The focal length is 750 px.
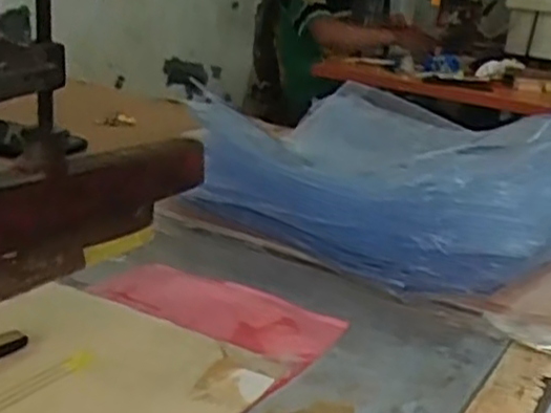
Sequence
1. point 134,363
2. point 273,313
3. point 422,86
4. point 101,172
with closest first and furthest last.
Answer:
1. point 101,172
2. point 134,363
3. point 273,313
4. point 422,86

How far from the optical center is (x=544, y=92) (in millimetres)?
2571

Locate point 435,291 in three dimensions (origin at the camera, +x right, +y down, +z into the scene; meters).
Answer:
(0.121, 0.065, 0.567)

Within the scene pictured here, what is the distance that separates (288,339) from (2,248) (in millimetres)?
201

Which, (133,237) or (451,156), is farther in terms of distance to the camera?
(451,156)

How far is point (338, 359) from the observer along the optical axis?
1.561ft

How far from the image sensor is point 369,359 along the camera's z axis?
47.8 centimetres

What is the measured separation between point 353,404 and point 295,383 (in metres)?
0.036

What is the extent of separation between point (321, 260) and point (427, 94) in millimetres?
1999

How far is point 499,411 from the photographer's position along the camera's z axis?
0.439 m

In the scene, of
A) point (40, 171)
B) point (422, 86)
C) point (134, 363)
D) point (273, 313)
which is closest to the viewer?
point (40, 171)

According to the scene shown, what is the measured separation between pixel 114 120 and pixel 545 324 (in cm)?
70.4

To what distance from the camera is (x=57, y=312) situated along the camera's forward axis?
0.503 meters

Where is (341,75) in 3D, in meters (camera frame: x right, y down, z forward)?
(0.226, -0.447, 2.566)

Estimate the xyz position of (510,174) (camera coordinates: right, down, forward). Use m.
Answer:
(0.173, -0.024, 0.549)

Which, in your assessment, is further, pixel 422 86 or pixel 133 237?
pixel 422 86

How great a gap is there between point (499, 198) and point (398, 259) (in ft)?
0.286

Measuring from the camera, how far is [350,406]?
16.72 inches

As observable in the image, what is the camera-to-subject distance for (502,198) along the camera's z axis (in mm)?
538

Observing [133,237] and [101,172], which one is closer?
[101,172]

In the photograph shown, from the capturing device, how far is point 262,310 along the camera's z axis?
52.4 cm

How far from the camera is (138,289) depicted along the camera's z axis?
1.794ft

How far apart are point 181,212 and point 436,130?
29.8 centimetres
